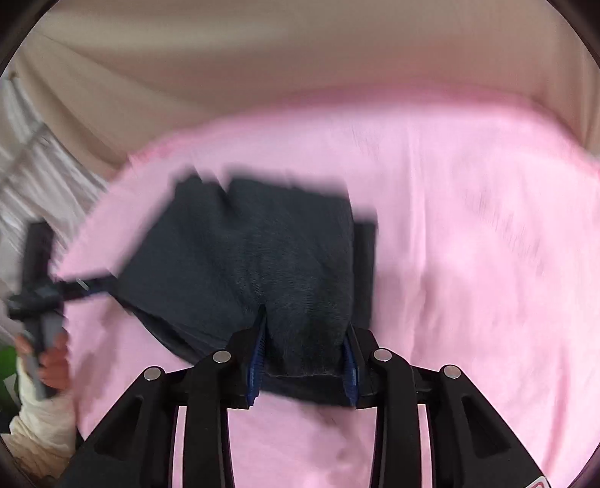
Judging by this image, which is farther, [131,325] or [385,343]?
[131,325]

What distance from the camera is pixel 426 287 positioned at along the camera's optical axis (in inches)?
7.15

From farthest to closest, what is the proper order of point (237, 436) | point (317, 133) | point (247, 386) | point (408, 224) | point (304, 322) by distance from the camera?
point (317, 133), point (408, 224), point (237, 436), point (304, 322), point (247, 386)

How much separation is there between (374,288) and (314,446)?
0.479ft

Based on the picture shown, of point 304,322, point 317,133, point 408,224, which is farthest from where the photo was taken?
point 317,133

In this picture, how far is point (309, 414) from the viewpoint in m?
0.151

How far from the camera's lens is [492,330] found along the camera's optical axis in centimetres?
13.6

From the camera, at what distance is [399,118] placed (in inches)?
11.47

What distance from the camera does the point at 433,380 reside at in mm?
64

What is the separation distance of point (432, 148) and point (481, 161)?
0.068 m

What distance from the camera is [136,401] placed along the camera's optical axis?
0.048 meters

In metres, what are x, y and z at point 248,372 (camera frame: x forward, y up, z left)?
(0.070, -0.043, 0.018)

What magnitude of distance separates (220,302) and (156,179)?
0.534 metres

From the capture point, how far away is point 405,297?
185mm

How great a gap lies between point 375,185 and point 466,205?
0.108m

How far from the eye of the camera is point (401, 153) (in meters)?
0.266

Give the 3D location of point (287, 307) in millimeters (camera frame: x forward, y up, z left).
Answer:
(110, -30, 6)

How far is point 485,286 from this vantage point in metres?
0.158

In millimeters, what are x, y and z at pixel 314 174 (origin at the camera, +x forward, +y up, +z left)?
(302, 92, -18)

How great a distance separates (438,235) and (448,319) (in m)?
0.082

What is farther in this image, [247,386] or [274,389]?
[274,389]

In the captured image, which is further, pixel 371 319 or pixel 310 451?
pixel 371 319

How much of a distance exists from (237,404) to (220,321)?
74mm
